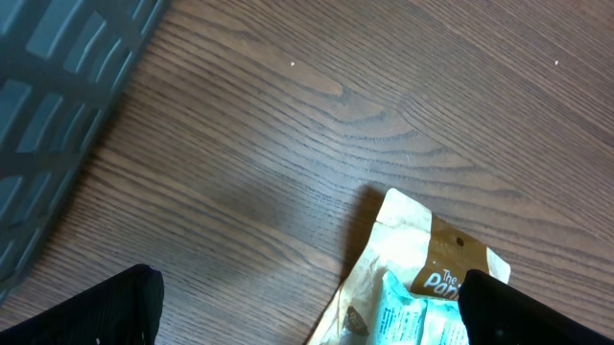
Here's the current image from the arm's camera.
From the wrist camera, does the snack pouch at pixel 416,247 show up left or right of the gripper? Format: JSON
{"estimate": "right"}
From the wrist camera, does the green packet show up left or right of the gripper? Format: JSON
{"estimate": "right"}
what's the forward distance to the snack pouch at pixel 416,247 from the fingertips along the approach axis
[m] Format: JSON
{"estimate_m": 0.102}
In the direction the gripper is pointing, how far off is the green packet in m? Format: JSON
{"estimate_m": 0.065}
